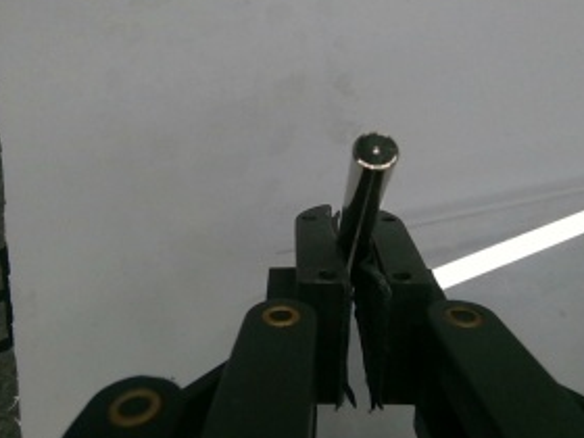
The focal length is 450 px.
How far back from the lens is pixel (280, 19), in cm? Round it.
20
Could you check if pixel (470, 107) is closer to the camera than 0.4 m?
Yes.
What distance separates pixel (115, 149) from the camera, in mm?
169
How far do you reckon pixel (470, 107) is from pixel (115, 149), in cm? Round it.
13
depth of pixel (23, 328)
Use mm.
139
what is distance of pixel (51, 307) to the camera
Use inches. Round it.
6
